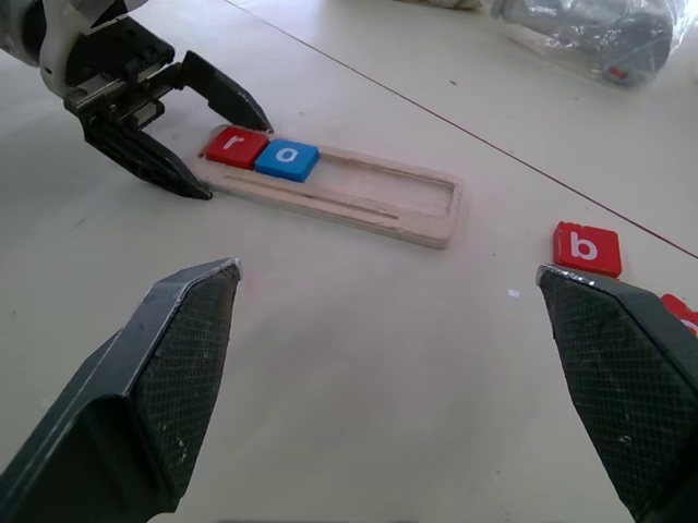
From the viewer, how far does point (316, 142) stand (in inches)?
11.51

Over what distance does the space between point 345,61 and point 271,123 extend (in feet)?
0.398

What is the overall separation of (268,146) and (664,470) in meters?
0.250

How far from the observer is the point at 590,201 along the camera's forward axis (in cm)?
25.8

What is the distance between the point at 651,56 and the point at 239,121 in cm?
33.0

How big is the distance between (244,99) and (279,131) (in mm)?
33

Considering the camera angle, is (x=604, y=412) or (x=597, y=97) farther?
(x=597, y=97)

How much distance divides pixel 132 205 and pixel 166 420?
0.693 ft

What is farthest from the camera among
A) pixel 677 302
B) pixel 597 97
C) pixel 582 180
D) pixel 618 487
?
pixel 597 97

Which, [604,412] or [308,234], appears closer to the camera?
[604,412]

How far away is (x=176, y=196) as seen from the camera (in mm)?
251

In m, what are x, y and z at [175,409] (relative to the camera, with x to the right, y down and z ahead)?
(-0.026, 0.023, 0.067)

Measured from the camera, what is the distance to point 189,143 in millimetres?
284

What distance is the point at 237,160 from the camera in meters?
0.259

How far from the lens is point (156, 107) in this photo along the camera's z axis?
0.264 meters

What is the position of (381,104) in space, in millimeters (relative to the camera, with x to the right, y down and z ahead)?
(29, -122, 331)

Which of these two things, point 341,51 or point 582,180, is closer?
point 582,180

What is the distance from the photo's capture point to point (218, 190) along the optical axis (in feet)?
0.839

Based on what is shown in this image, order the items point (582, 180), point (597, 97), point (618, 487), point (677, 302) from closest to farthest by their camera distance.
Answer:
point (618, 487) < point (677, 302) < point (582, 180) < point (597, 97)

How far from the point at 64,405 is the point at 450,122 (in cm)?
31.2

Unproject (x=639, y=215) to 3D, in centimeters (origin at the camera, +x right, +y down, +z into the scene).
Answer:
(17.3, -2.7, 24.9)

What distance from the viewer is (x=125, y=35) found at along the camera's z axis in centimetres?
23.5

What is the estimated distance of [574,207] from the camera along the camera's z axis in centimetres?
25.4
